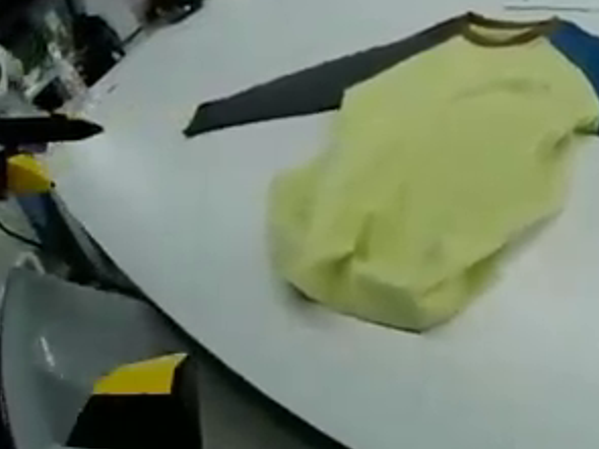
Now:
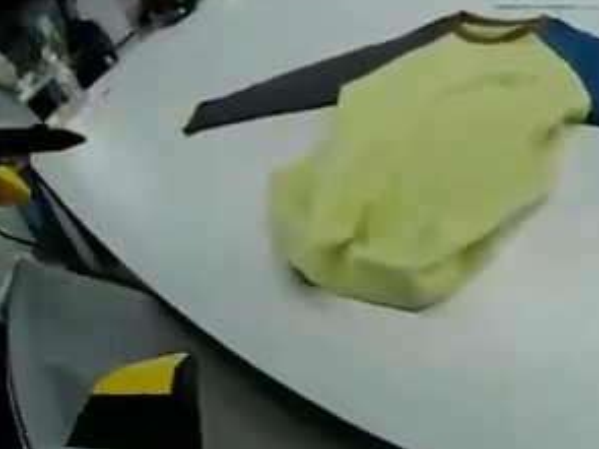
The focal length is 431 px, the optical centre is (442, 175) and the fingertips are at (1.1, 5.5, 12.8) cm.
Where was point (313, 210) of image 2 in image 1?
[311, 223]
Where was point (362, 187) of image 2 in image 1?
[366, 197]
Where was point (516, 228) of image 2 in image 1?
[524, 246]
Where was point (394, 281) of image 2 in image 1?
[397, 301]
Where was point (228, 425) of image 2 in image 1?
[228, 448]
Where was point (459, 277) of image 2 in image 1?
[464, 297]
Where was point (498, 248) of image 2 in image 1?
[504, 267]
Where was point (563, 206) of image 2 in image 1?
[573, 220]
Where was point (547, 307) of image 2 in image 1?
[555, 330]
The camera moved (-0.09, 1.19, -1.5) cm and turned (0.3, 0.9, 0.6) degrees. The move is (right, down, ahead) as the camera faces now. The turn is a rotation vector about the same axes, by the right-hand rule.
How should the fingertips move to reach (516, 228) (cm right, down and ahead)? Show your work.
Match in image 1: (524, 246)
Lens distortion: small
Corrected for the turn = (524, 246) rotated by (-0.3, -0.9, -0.6) degrees = (518, 247)
Parallax in y = 247 − 228 = 19 px
Pixels from centre = 247 − 175 = 72 px
Depth = (focal length × move down − pixels from centre × move ahead) / parallax = (431 × 1.19 − 72 × (-1.5)) / 19 = (512.89 − (-108)) / 19 = 620.89 / 19 = 32.7 cm
Right of the camera = (x − centre x) × depth / focal length = (516 − 442) × 32.7 / 431 = 5.6 cm
Down from the camera = (y − centre y) × depth / focal length = (228 − 175) × 32.7 / 431 = 4.0 cm
From the fingertips = (right, down, depth) − fingertips = (5.6, 4.0, 32.7) − (1.1, 5.5, 12.8) = (4.5, -1.5, 19.9) cm
Would closing now pinch that exact spot? no
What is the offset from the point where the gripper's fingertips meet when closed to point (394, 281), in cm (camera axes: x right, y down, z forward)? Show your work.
Match in image 1: (397, 301)
Lens distortion: too large to triangulate
Estimated depth ≈ 29.5 cm
Right of the camera ≈ -3.4 cm
Down from the camera ≈ 7.5 cm
From the fingertips = (right, down, depth) − fingertips = (-3.4, 7.5, 29.5) − (1.1, 5.5, 12.8) = (-4.5, 2.0, 16.7) cm
Would closing now pinch that exact spot? no
